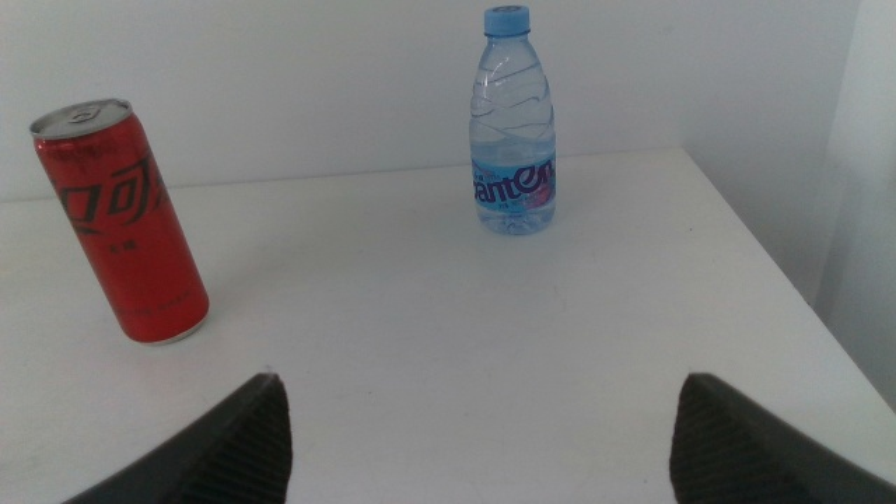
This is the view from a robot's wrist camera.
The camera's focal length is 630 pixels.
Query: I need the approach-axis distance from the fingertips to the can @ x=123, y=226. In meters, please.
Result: 0.25 m
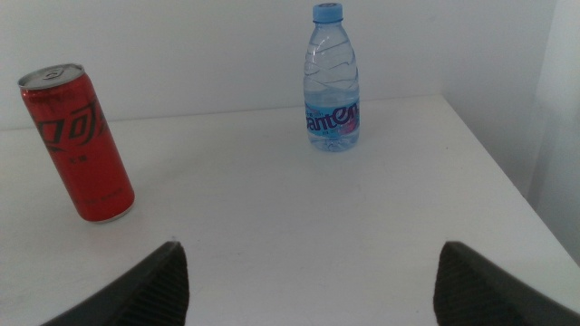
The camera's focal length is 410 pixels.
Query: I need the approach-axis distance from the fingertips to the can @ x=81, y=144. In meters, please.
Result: 0.25 m
